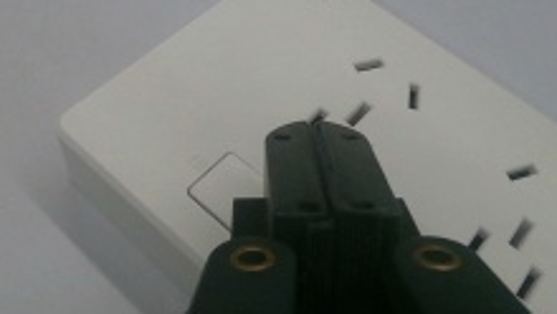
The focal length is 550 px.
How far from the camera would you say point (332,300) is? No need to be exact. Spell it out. eight centimetres
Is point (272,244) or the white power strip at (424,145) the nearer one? point (272,244)
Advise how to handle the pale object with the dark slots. Press gently on its surface and keep the fingertips out of the slots.
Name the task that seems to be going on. Pressing a switch on a socket panel
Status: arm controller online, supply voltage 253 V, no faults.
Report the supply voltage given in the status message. The supply voltage is 253 V.
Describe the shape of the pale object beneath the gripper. Flat box with rounded corners
